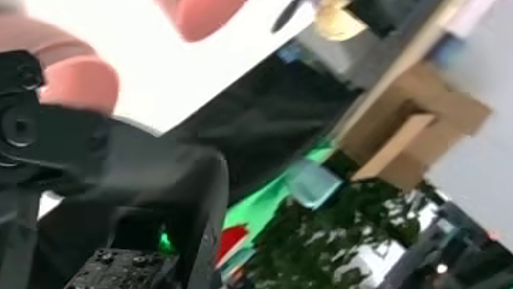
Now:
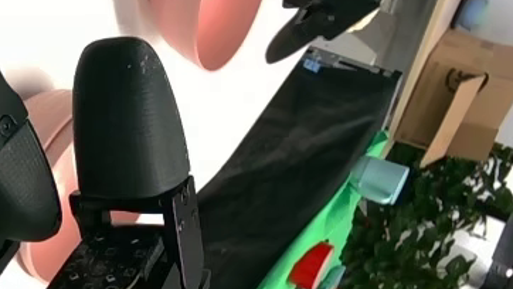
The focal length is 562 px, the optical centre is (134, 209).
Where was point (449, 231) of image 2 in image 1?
[357, 243]
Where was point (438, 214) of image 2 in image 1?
[352, 225]
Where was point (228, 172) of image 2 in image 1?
[178, 132]
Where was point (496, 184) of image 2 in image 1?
[410, 214]
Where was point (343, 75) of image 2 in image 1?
[311, 75]
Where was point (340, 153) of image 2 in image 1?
[284, 147]
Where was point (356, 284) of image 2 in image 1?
[260, 265]
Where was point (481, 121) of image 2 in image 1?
[417, 154]
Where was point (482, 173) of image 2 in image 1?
[402, 201]
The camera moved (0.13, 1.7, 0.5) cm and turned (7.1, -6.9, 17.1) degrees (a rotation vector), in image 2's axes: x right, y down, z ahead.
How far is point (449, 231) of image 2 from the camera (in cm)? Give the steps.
In image 1: (357, 243)
Lens distortion: small
With the camera's turn undone = (357, 243) rotated by (-7.1, 6.9, -17.1) degrees = (452, 234)
Parallax in x = 452 - 449 = 3 px, too small to triangulate
Depth by eye: about 310.6 cm
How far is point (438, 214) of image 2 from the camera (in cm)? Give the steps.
In image 1: (352, 225)
Lens distortion: small
With the camera's turn undone = (352, 225) rotated by (-7.1, 6.9, -17.1) degrees = (440, 218)
Parallax in y = 218 - 214 = 4 px, too small to triangulate
Depth by eye: about 307.7 cm
